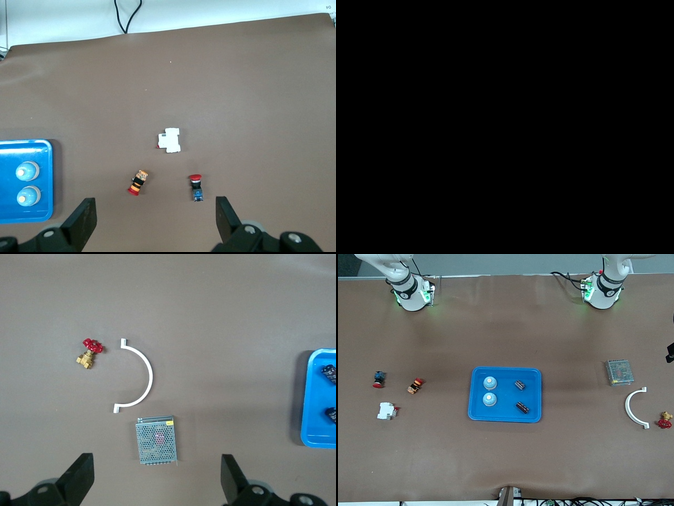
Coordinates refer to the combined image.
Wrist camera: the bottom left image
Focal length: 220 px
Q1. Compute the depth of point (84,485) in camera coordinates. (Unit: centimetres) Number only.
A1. 13.4

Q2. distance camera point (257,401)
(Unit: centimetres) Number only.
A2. 58.9

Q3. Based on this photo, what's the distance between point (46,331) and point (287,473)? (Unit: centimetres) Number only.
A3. 77.5

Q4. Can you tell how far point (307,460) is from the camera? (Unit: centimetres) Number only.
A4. 60.0

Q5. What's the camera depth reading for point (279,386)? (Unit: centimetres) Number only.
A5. 58.5

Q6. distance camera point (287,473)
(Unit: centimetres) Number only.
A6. 60.3

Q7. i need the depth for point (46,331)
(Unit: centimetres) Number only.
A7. 58.2

